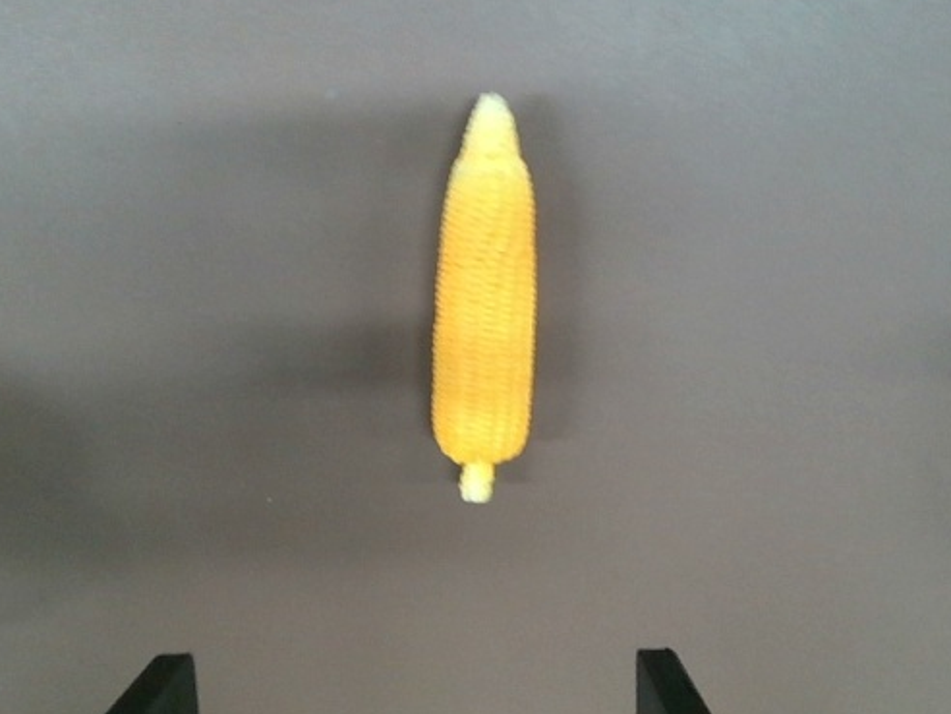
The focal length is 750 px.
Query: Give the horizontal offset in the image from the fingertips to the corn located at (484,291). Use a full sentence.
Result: To line the gripper up with the corn located at (484,291), it needs to move 0.020 meters to the right.
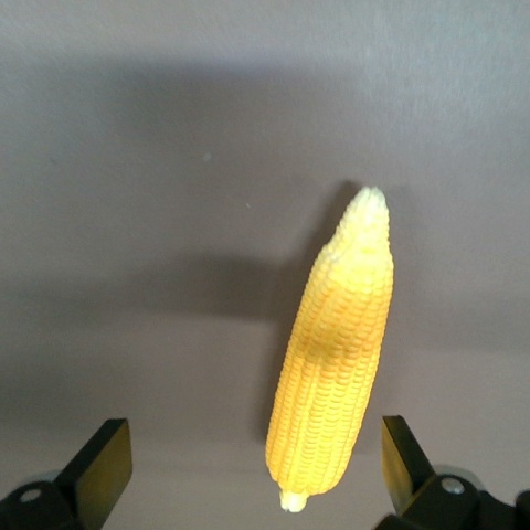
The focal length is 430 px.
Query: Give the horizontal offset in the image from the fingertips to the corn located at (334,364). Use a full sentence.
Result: To line the gripper up with the corn located at (334,364), it needs to move 0.034 meters to the right.
